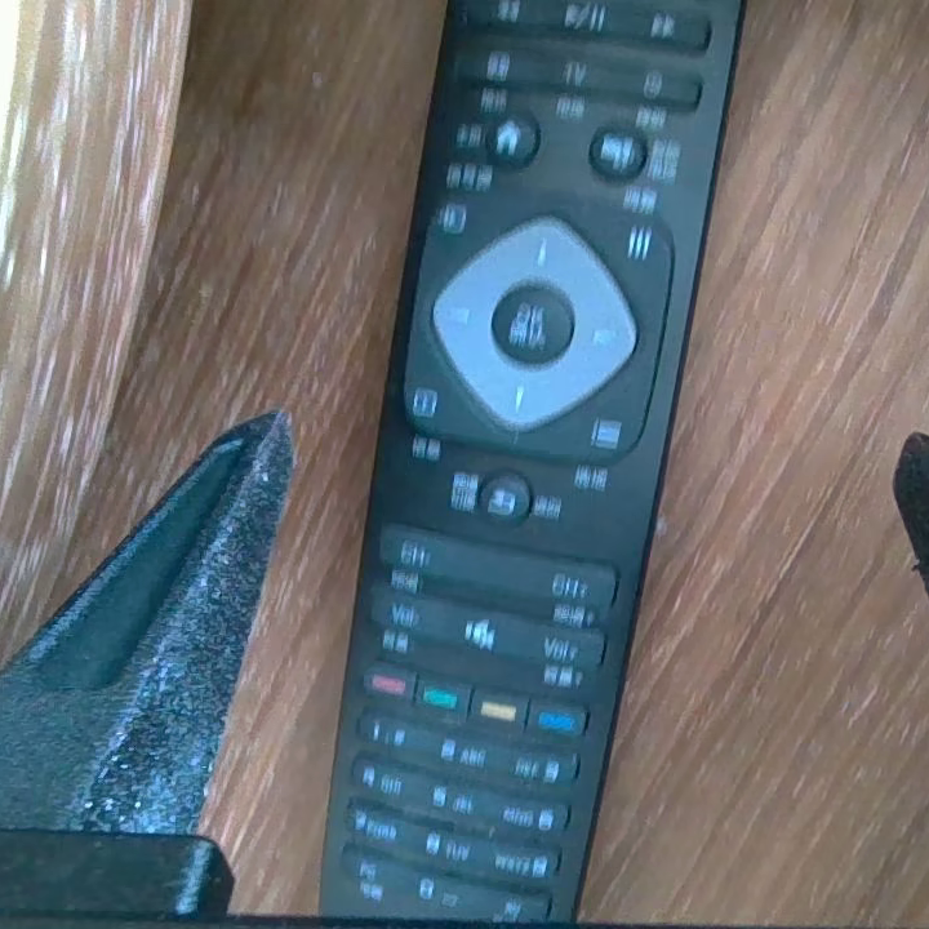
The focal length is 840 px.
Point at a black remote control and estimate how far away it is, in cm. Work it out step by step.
Pixel: (583, 85)
Endpoints: (380, 433), (660, 478)
Apparent size = √((660 - 380)² + (478 - 433)²) = 284 px
Actual size ≈ 4.9 cm
Depth = focal length · actual size / apparent size = 840 · 4.9 / 284 = 14.5 cm
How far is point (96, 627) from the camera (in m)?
0.083
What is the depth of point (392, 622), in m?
0.149
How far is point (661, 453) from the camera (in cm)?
13.8
